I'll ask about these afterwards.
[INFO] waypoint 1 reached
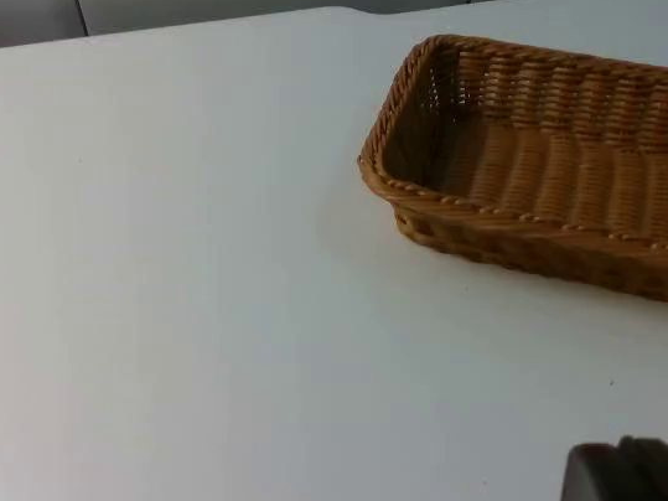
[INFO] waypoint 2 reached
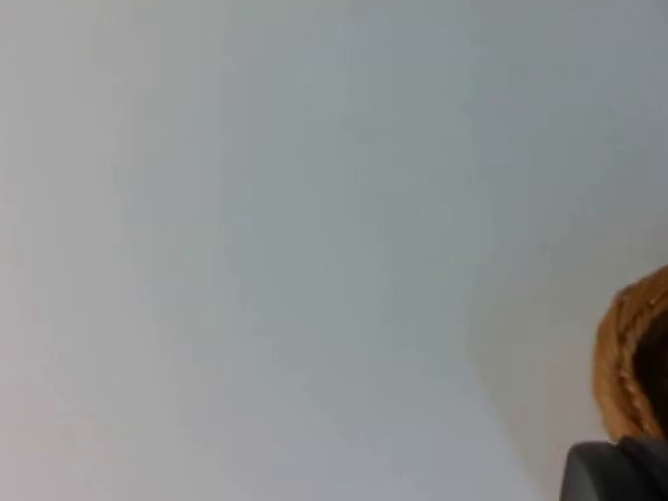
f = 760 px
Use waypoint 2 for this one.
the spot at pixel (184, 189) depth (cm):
39.9
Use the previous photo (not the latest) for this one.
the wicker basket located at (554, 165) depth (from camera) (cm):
58.8
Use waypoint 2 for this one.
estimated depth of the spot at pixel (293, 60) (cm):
42.6
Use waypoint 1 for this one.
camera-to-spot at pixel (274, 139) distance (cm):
63.5
